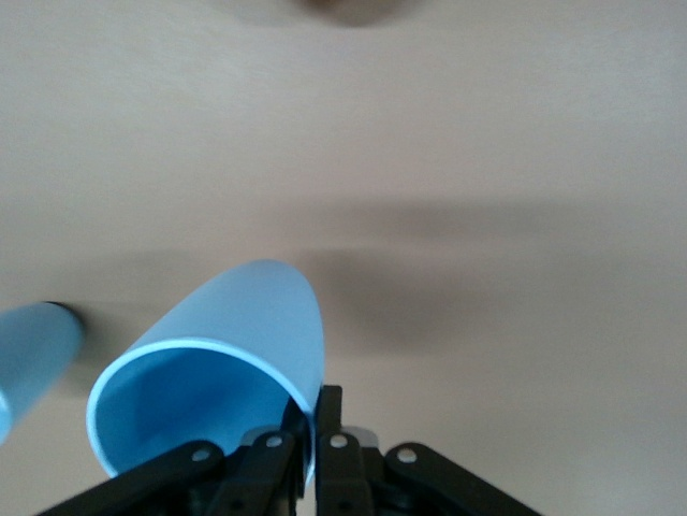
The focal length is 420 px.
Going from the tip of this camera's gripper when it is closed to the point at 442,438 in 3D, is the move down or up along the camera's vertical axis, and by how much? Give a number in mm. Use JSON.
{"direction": "down", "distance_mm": 113}

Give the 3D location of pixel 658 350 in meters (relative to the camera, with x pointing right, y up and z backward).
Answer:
(0.289, -0.084, -0.381)

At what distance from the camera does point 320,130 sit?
1.030 feet

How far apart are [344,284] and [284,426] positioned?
225 mm

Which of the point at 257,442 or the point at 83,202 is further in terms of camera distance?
the point at 83,202

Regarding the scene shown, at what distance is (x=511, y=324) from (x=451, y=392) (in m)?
0.085

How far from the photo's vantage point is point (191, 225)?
0.331 metres

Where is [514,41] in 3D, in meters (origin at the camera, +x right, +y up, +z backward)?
(0.123, 0.159, -0.301)

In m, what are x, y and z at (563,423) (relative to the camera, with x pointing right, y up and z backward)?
(0.211, -0.159, -0.400)

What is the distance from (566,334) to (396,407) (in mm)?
168

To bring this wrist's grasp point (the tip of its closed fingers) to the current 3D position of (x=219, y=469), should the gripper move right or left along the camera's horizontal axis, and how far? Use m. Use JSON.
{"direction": "left", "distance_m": 0.023}

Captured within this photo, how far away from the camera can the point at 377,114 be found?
312 millimetres

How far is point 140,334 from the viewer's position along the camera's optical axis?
35.8 centimetres

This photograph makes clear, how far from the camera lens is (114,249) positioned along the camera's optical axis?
1.100 ft

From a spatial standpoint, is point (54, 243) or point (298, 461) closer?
point (298, 461)

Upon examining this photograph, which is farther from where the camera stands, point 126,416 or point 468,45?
point 468,45

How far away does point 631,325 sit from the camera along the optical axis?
37.2 cm

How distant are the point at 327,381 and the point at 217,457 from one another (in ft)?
0.899

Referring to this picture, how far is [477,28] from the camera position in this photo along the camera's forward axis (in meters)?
0.297

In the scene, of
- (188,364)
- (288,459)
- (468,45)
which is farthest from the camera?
(468,45)

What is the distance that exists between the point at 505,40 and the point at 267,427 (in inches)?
12.02

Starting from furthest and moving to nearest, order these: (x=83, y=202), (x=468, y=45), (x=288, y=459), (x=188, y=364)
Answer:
(x=83, y=202) → (x=468, y=45) → (x=188, y=364) → (x=288, y=459)

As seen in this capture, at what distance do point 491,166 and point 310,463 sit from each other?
26.7 cm

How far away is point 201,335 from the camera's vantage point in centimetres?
12.0

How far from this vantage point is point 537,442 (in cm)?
40.6

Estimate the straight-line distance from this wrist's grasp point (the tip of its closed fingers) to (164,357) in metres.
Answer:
0.070

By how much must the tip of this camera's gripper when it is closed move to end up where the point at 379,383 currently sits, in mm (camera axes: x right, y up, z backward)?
(41, -53, -216)
